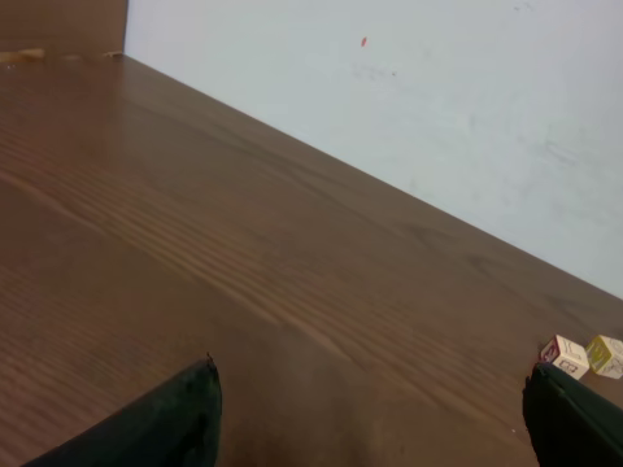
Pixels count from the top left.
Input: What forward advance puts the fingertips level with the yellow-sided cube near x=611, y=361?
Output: 249 mm
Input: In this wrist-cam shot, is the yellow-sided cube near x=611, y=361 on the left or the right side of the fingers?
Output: Right
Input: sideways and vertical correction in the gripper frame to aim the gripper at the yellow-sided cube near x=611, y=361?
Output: Right by 237 mm / down by 226 mm
